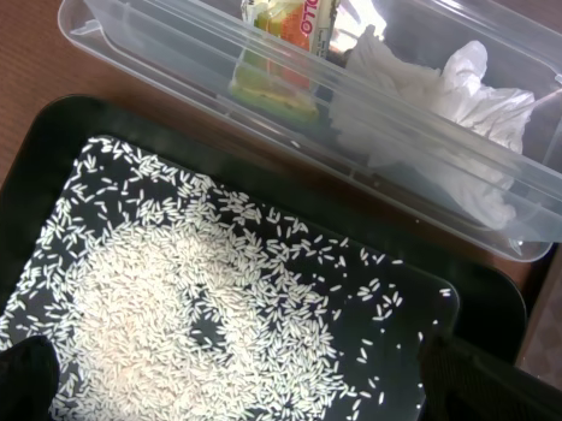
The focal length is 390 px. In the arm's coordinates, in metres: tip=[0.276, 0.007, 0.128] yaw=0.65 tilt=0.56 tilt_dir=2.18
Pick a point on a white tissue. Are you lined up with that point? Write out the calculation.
White tissue: pixel (490, 110)
Where the gripper would land: (226, 299)
Offset right in the image ≈ 0.139 m
Offset up in the image ≈ 0.104 m
Image right, in the arm's axes = (cos(yaw), sin(yaw)) = (cos(0.65), sin(0.65)) = (0.796, 0.605)
Image up, in the arm's axes = (-sin(yaw), cos(yaw)) = (-0.605, 0.796)
Move = offset right * image right + offset up * image up = 0.139 * (0.796, 0.605) + 0.104 * (-0.605, 0.796) = (0.048, 0.167) m
Goal = tip + move = (0.276, 0.007) + (0.048, 0.167) = (0.324, 0.174) m
Length of the move = sqrt(0.048^2 + 0.167^2) = 0.174 m
Lined up (within 0.02 m)? 0.174 >= 0.02, so no
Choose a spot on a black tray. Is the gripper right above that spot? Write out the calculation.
Black tray: pixel (78, 118)
Where the gripper would land: (226, 299)
Offset right in the image ≈ -0.085 m
Offset up in the image ≈ 0.101 m
Image right, in the arm's axes = (cos(yaw), sin(yaw)) = (cos(0.65), sin(0.65)) = (0.796, 0.605)
Image up, in the arm's axes = (-sin(yaw), cos(yaw)) = (-0.605, 0.796)
Move = offset right * image right + offset up * image up = -0.085 * (0.796, 0.605) + 0.101 * (-0.605, 0.796) = (-0.129, 0.029) m
Goal = tip + move = (0.276, 0.007) + (-0.129, 0.029) = (0.147, 0.036) m
Length of the move = sqrt((-0.129)^2 + 0.029^2) = 0.132 m
Lined up (within 0.02 m)? 0.132 >= 0.02, so no
